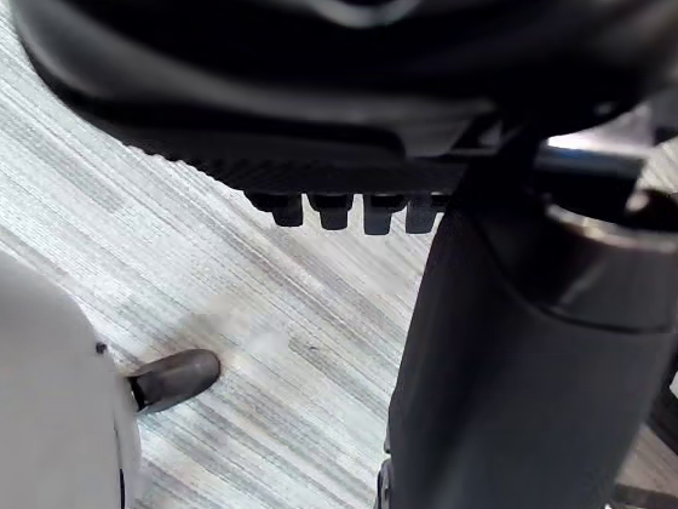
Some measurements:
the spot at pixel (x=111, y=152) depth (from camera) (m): 0.58
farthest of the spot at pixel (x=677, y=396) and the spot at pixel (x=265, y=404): spot at pixel (x=677, y=396)
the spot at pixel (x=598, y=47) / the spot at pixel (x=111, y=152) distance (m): 0.67
